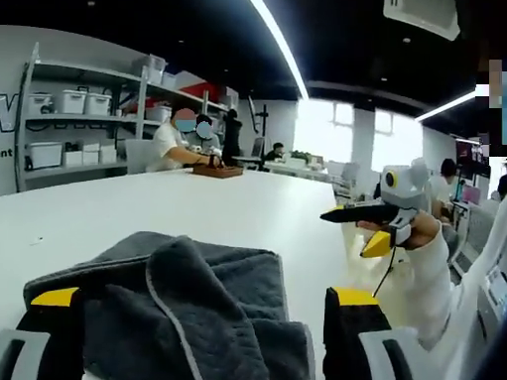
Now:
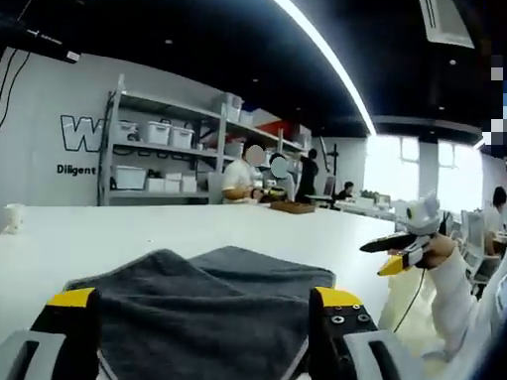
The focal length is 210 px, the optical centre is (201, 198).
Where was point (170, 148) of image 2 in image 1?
[86, 117]
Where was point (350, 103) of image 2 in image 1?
[284, 68]
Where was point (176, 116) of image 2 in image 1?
[93, 82]
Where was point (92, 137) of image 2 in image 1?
[7, 115]
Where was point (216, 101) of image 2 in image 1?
[137, 64]
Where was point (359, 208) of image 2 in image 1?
[290, 169]
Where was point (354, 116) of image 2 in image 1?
[287, 81]
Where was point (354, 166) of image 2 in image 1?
[284, 127]
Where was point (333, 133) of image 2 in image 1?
[263, 96]
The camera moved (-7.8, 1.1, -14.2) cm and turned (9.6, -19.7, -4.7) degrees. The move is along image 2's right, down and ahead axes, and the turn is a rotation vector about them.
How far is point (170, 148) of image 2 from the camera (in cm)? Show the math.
In image 1: (86, 117)
Lens distortion: too large to triangulate
Depth by eye ≈ 238.7 cm
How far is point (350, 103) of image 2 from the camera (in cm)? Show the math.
In image 1: (284, 68)
Lens distortion: too large to triangulate
Depth by eye ≈ 334.7 cm
